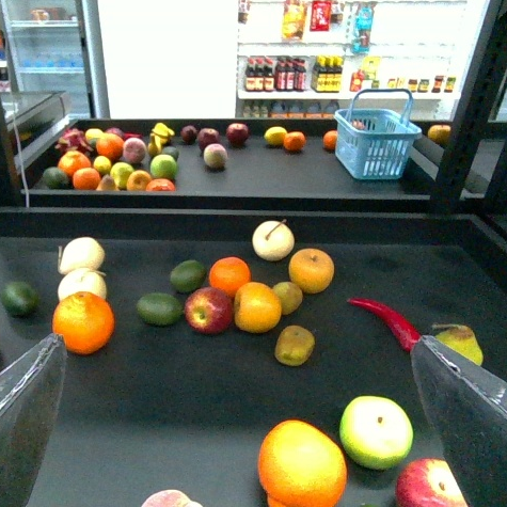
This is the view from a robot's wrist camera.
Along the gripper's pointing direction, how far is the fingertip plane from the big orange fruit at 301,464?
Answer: 0.20 m
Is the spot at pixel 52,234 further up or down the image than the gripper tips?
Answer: up
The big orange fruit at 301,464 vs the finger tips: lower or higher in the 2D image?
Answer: lower
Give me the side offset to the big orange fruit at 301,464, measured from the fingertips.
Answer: right: 0.10 m
